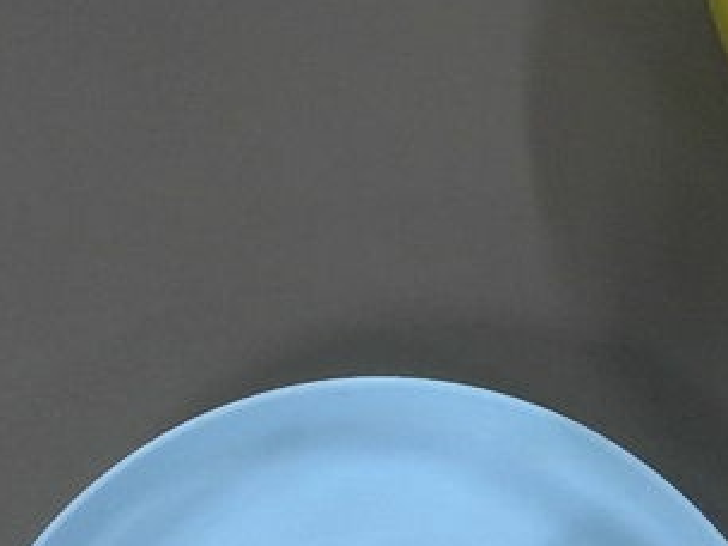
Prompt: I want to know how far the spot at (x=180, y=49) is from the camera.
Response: 0.255 meters.

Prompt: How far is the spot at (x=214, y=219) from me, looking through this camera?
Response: 0.253 meters.

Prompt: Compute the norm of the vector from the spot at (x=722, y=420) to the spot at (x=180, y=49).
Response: 0.148 meters.

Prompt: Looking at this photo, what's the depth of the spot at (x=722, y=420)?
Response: 0.248 meters.

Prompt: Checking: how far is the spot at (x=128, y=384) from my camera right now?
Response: 0.253 meters.

